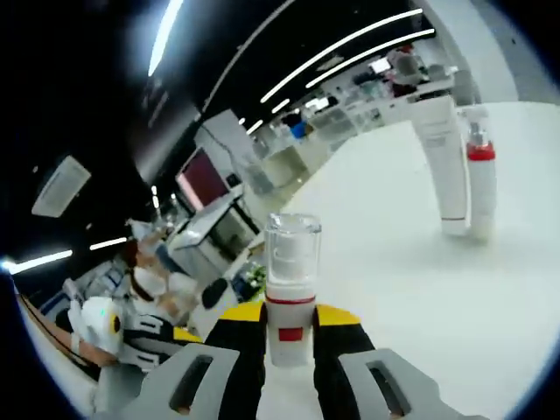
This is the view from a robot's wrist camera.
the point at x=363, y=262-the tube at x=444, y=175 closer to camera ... The tube at x=444, y=175.
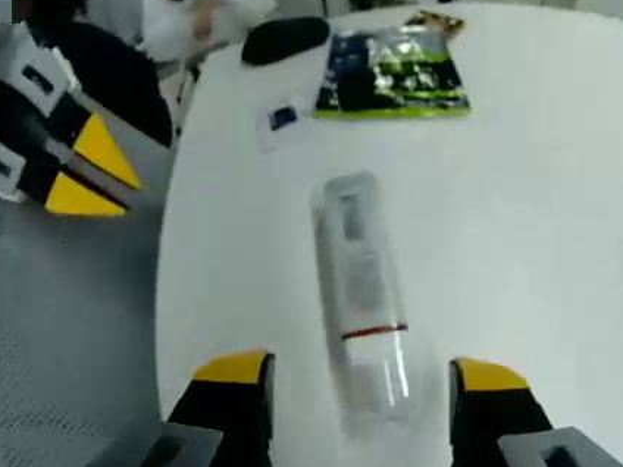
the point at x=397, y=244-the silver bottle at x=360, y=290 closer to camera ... The silver bottle at x=360, y=290.
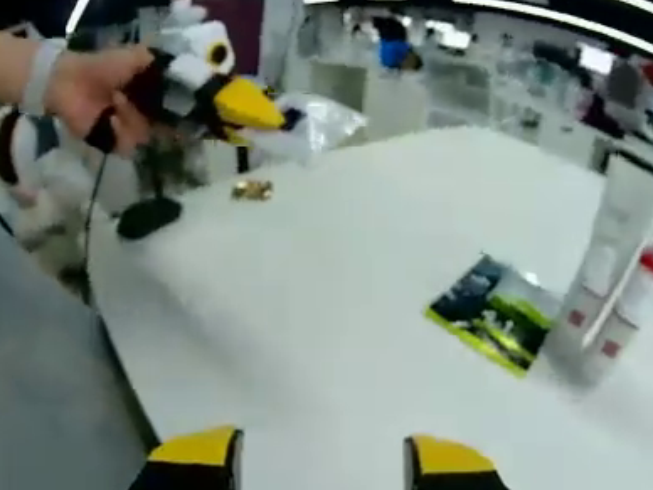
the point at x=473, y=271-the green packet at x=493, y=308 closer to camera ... The green packet at x=493, y=308.
